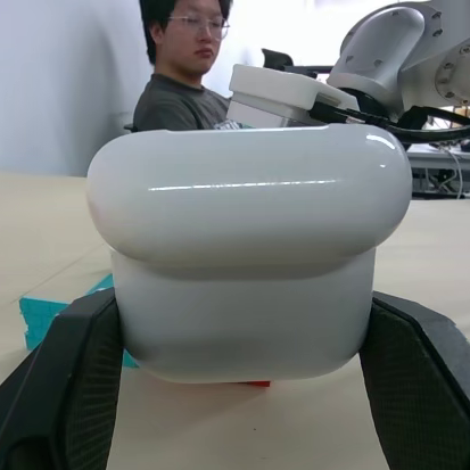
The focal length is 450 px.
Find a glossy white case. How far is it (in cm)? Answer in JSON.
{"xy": [241, 233], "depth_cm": 7.3}
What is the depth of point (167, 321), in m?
0.09
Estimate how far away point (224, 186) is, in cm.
7.3
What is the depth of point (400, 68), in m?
0.25
